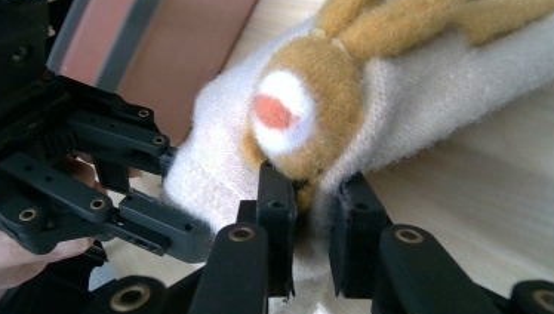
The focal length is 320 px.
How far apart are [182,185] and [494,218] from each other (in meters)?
0.130

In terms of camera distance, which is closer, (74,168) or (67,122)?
(67,122)

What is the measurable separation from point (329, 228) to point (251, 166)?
1.62 inches

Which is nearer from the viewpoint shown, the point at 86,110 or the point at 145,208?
the point at 145,208

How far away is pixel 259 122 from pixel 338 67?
28 millimetres

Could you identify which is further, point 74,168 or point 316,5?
point 316,5

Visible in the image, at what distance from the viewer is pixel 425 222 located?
0.473 ft

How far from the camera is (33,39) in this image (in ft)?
0.460

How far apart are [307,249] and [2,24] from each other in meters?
0.150

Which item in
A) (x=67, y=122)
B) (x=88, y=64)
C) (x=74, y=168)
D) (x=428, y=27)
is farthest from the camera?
(x=88, y=64)

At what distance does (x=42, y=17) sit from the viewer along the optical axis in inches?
5.79

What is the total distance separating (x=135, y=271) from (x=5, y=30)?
23.1 centimetres

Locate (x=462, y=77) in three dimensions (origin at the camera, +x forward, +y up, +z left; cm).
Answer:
(8.9, 2.2, -5.1)

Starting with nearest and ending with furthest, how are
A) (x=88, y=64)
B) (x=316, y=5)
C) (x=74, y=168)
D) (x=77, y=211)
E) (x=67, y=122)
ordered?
1. (x=77, y=211)
2. (x=67, y=122)
3. (x=74, y=168)
4. (x=316, y=5)
5. (x=88, y=64)

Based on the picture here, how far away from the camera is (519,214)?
12.4 centimetres

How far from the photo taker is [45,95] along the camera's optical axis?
15.7cm

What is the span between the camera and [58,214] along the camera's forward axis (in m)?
0.127

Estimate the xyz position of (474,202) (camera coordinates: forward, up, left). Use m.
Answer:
(0.134, -0.019, -0.082)

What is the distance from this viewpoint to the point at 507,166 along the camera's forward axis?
5.13 inches

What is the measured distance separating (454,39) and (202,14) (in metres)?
0.206

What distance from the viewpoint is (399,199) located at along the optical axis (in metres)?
0.155

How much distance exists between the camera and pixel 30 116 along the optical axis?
14.7 centimetres

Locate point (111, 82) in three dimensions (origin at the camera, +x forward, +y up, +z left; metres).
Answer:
(0.221, 0.052, 0.115)
